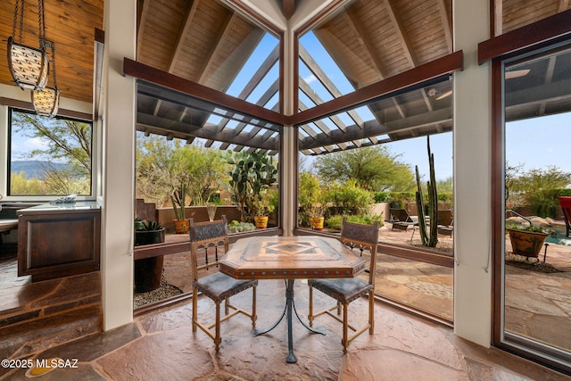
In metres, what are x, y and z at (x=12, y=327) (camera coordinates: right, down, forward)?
(-2.46, 1.23, 2.05)

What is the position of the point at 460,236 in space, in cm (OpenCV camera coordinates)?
(163, 43, 212)

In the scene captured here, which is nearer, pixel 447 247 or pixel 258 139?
pixel 447 247

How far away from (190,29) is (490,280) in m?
4.39

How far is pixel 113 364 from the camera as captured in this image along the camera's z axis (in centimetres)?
172

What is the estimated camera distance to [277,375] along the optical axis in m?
1.64

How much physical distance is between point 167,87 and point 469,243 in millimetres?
3428

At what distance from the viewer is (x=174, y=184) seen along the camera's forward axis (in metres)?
2.93

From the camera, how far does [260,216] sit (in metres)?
3.93

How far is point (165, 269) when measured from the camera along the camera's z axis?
3441mm

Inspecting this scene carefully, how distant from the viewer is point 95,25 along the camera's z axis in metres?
3.52

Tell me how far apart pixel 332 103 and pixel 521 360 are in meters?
3.17

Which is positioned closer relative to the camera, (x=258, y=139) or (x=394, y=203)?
(x=394, y=203)

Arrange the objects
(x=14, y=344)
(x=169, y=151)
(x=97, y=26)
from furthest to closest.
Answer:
(x=97, y=26) → (x=169, y=151) → (x=14, y=344)

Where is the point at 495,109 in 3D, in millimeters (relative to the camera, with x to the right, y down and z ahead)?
(1797, -694, 1951)

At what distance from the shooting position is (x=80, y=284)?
111 inches

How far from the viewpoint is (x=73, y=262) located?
3.04 metres

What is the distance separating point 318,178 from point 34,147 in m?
5.57

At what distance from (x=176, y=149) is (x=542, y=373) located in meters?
3.96

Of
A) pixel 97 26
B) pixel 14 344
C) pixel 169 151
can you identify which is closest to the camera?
pixel 14 344

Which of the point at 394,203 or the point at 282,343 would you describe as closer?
the point at 282,343

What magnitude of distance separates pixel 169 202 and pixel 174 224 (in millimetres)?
292

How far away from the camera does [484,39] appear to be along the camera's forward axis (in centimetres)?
199
